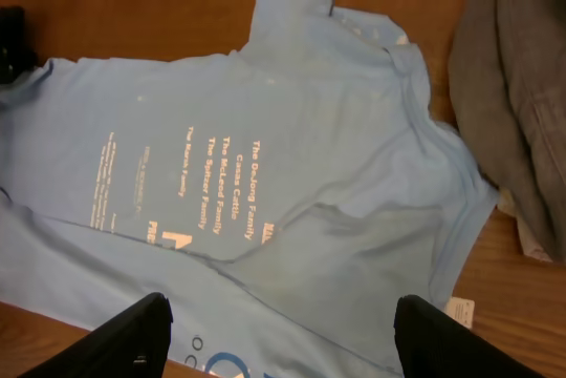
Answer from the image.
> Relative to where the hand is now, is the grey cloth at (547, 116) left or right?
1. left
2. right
2. right
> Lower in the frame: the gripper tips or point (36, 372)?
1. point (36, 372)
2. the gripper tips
1. point (36, 372)
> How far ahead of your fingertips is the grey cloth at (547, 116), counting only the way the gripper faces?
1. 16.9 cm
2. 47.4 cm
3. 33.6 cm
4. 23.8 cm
1. 16.9 cm
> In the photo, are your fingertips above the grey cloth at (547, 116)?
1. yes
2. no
2. no
